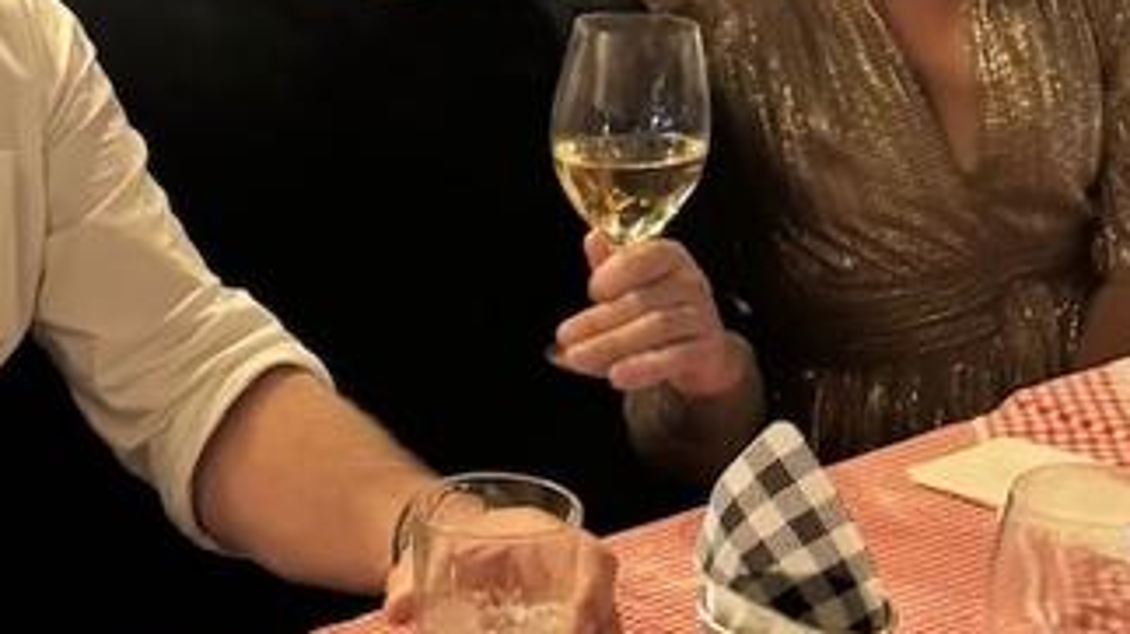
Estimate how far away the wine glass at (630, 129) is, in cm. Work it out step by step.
Endpoints: (630, 11), (630, 244)
Physical size: about 14.6 cm
Apparent size = 244 - 11 = 233 px
Focal length: about 2550 px
Distance from the camera = focal length * physical size / apparent size = 2550 * 14.6 / 233 = 159.8 cm
